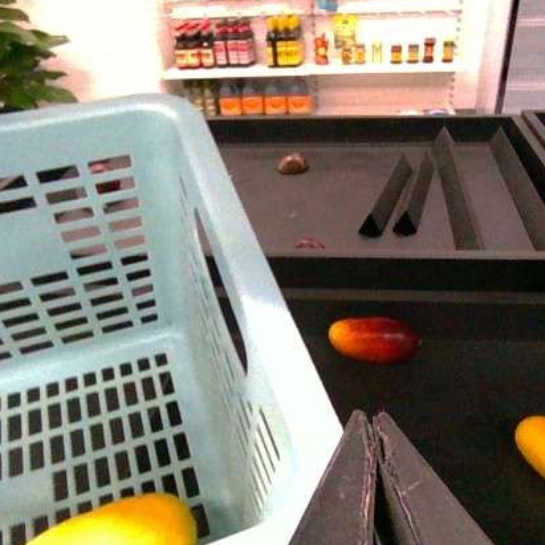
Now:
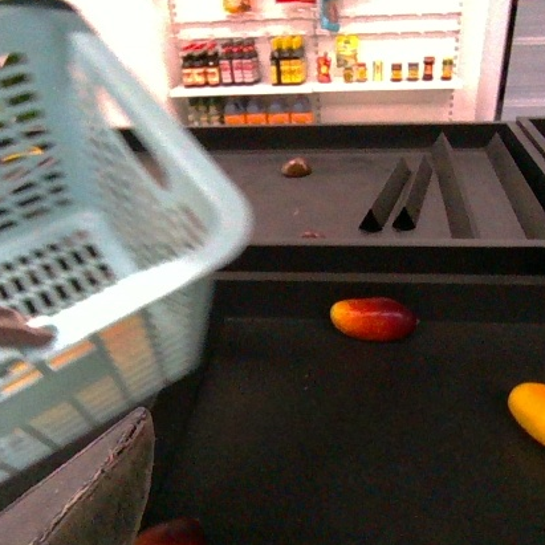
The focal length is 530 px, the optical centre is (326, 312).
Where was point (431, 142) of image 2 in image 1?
[433, 136]
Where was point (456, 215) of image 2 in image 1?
[459, 219]
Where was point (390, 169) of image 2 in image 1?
[390, 166]
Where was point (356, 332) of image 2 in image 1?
[355, 353]
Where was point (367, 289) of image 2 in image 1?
[368, 306]
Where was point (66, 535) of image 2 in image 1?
on the gripper
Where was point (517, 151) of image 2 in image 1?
[523, 149]
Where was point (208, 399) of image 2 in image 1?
hidden
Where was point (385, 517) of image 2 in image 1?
out of view
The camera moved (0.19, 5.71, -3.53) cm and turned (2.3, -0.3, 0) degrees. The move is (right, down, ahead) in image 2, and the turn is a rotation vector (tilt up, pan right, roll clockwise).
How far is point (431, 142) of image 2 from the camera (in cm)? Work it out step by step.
In image 1: (433, 136)
Lens distortion: small
With the camera's turn undone = (433, 136) rotated by (-2.3, 0.3, 0) degrees = (435, 159)
Parallax in y = 159 − 142 = 17 px
Pixels from centre = 159 − 312 = -153 px
Depth = (focal length × move down − pixels from centre × move ahead) / parallax = (530 × 5.71 − (-153) × (-3.53)) / 17 = (3026.3 − 540.09) / 17 = 2486.21 / 17 = 146.2 cm
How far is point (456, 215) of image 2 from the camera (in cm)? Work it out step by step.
In image 1: (459, 219)
Lens distortion: small
With the camera's turn undone = (459, 219) rotated by (-2.3, 0.3, 0) degrees = (461, 241)
Parallax in y = 241 − 215 = 26 px
Pixels from centre = 241 − 312 = -71 px
Depth = (focal length × move down − pixels from centre × move ahead) / parallax = (530 × 5.71 − (-71) × (-3.53)) / 26 = (3026.3 − 250.63) / 26 = 2775.67 / 26 = 106.8 cm
